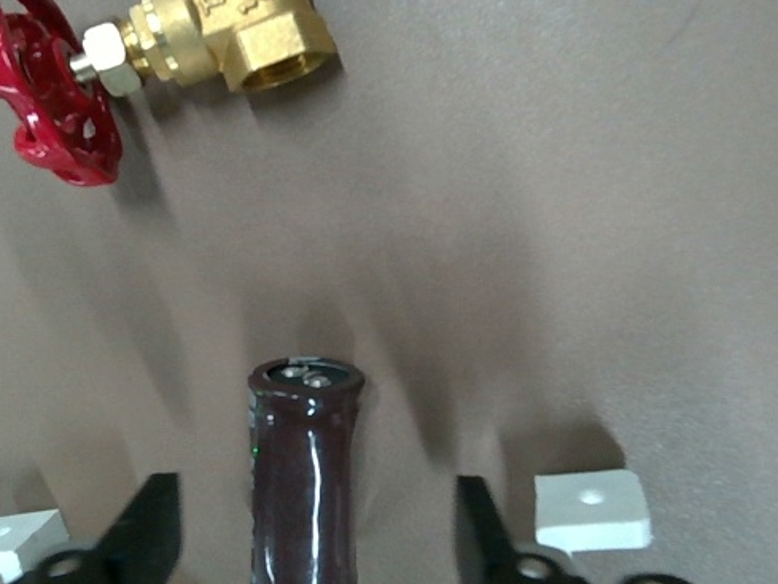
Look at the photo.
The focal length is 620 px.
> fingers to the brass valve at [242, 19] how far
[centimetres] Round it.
roughly 13 centimetres
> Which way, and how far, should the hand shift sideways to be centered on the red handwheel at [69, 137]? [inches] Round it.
2 inches to the left, approximately.
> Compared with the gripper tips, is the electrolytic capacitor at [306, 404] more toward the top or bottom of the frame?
The electrolytic capacitor at [306, 404] is nearer the top of the frame than the gripper tips.
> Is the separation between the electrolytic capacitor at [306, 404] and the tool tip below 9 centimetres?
yes
